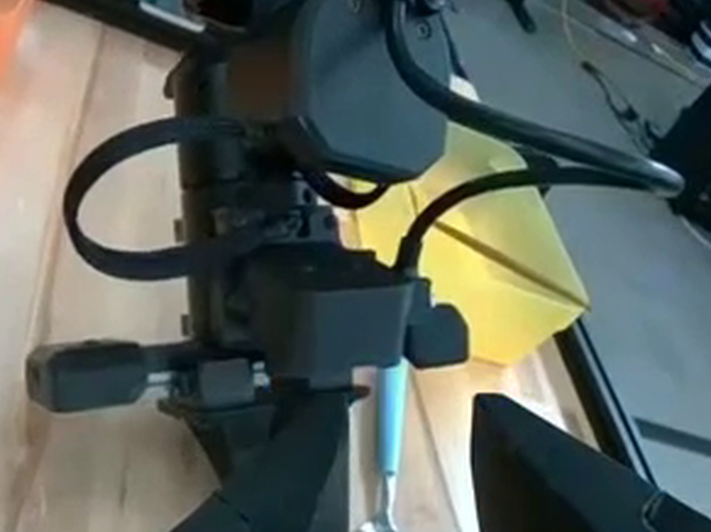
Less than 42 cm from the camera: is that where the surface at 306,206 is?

yes

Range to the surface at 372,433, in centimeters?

approx. 42.2 cm

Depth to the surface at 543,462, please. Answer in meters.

approx. 0.085 m

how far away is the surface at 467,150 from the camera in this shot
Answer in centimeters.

approx. 62.0 cm

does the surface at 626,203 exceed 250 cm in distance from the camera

yes

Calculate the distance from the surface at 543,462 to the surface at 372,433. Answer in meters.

approx. 0.344 m

